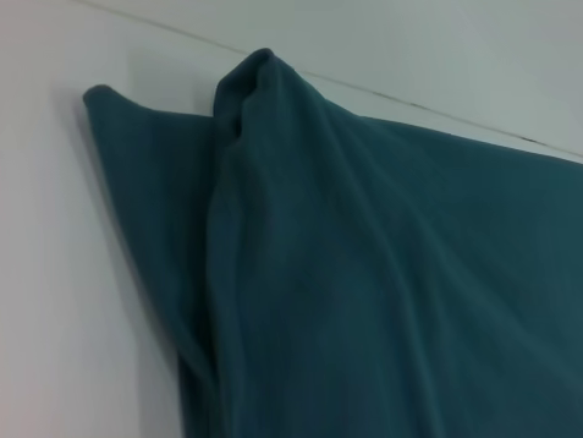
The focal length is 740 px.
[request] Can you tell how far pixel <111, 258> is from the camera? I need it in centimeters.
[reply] Approximately 26.5 centimeters.
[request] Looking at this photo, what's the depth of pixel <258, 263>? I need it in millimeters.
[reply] Roughly 275 millimeters from the viewpoint.
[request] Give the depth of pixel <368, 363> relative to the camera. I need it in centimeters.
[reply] I'd estimate 27.9 centimeters.
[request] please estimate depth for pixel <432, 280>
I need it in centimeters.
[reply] The depth is 35.0 centimeters.
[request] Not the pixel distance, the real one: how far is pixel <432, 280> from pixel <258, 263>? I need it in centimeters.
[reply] About 10.9 centimeters.
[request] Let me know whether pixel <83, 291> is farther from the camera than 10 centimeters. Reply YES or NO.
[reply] YES
